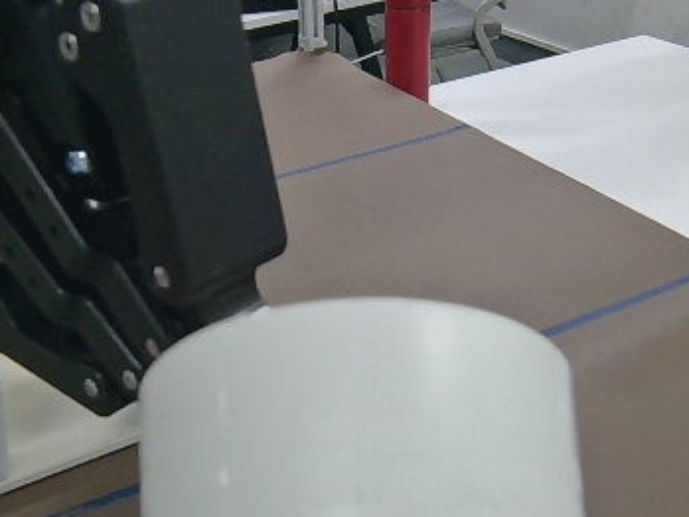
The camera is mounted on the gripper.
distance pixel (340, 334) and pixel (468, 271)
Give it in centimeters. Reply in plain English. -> Measured point to point, pixel (340, 334) and pixel (468, 271) are 73.6 centimetres apart.
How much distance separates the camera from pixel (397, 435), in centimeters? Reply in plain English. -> Pixel (397, 435) sits 12.2 centimetres from the camera.
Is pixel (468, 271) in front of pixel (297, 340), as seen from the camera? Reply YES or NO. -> NO
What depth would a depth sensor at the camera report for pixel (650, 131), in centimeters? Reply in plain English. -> Along the camera's viewing axis, pixel (650, 131) is 138.3 centimetres out.
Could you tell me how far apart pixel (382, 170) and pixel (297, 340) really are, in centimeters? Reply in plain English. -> A straight line from pixel (382, 170) to pixel (297, 340) would be 93.3 centimetres long.
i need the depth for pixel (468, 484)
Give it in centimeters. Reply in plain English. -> Looking through the camera, pixel (468, 484) is about 12.2 centimetres away.
